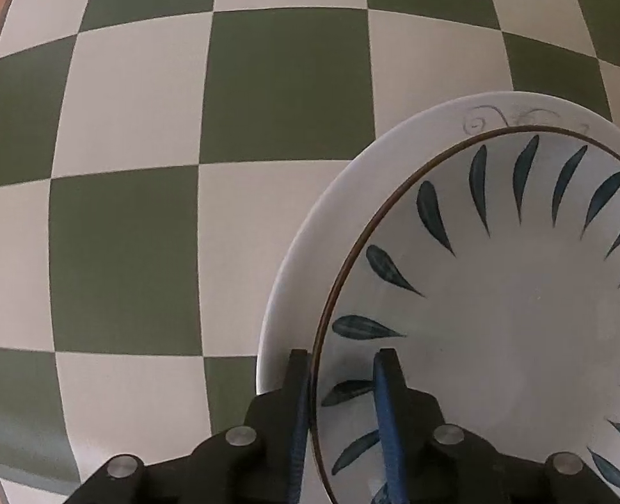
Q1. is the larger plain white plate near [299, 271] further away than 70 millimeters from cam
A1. yes

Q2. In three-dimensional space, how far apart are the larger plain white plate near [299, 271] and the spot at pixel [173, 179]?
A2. roughly 79 millimeters

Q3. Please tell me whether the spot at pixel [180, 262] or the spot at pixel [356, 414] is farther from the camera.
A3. the spot at pixel [180, 262]

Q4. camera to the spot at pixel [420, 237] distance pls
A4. roughly 131 millimeters

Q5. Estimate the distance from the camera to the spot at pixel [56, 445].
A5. roughly 152 millimeters

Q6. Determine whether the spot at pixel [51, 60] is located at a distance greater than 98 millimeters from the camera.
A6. yes

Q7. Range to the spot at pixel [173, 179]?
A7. roughly 161 millimeters

